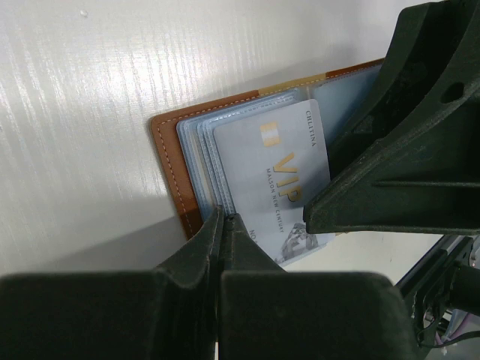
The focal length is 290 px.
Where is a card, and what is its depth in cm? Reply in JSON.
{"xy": [272, 151], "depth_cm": 14.2}
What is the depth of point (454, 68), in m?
0.116
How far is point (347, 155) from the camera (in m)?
0.156
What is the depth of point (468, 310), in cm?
39.0
